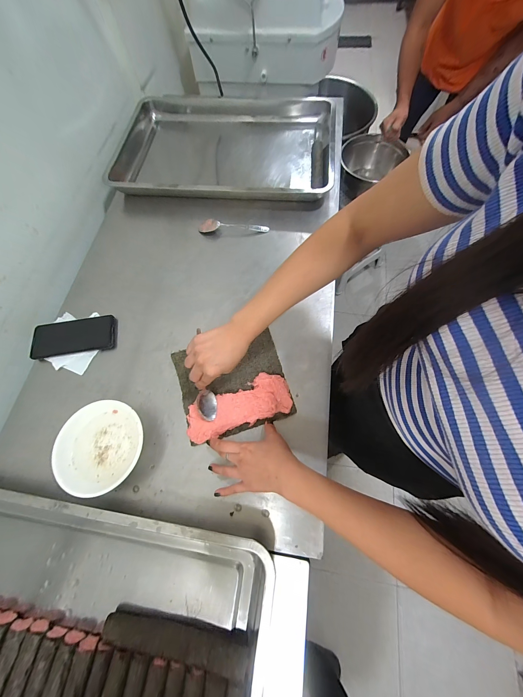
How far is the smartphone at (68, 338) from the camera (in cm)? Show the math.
Edges: (31, 344), (117, 331)
True size parallel to the image plane ~ 18.5 cm
Size in pixels = sqrt((117 - 31)**2 + (344 - 331)**2) = 87 px
Focal length ~ 250 px
Distance = focal length * true size / size in pixels = 250 * 18.5 / 87 = 53.2 cm
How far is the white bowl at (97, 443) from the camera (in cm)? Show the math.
Edges: (97, 401), (97, 497)
True size parallel to the image plane ~ 16.5 cm
Size in pixels = 497 - 401 = 96 px
Distance = focal length * true size / size in pixels = 250 * 16.5 / 96 = 43.0 cm
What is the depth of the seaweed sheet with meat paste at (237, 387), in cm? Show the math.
Edges: (182, 399), (283, 374)
True size parallel to the image plane ~ 19.8 cm
Size in pixels = sqrt((283 - 182)**2 + (399 - 374)**2) = 104 px
Distance = focal length * true size / size in pixels = 250 * 19.8 / 104 = 47.6 cm
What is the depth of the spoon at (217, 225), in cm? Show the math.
Edges: (198, 229), (268, 227)
True size parallel to the image plane ~ 17.4 cm
Size in pixels = sqrt((268 - 198)**2 + (229 - 227)**2) = 70 px
Distance = focal length * true size / size in pixels = 250 * 17.4 / 70 = 62.1 cm
